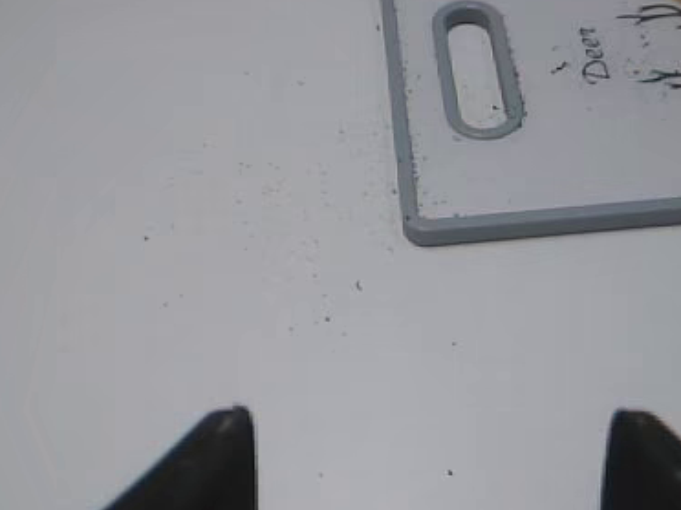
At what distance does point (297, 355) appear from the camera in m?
0.390

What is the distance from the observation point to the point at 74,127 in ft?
1.629

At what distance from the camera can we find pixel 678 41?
0.468m

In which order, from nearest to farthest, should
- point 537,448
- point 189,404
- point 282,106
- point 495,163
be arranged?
point 537,448
point 189,404
point 495,163
point 282,106

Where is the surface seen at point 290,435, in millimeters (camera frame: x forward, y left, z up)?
(367, 20, -73)

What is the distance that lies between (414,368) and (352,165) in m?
0.123

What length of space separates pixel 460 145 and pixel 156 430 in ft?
0.648

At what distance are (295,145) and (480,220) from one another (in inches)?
4.37

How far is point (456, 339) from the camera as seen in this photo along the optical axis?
0.383 metres

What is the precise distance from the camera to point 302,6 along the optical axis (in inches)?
21.15

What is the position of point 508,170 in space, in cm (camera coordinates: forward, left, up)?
(43.1, -8.1, 4.1)

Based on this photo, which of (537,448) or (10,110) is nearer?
(537,448)

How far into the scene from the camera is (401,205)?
42.7 centimetres

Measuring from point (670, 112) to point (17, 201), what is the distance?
0.331 metres

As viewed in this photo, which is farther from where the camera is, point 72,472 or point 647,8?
point 647,8

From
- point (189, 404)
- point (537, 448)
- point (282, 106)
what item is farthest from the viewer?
point (282, 106)

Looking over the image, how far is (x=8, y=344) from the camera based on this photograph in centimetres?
41.3

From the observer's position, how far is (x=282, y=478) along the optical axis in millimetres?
356

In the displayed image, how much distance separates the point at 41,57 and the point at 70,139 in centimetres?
7.6

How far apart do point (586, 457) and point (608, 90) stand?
203 mm

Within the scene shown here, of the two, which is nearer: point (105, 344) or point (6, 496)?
point (6, 496)

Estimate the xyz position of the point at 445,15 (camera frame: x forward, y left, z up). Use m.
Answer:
(0.505, -0.060, 0.136)

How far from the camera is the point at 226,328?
404 mm
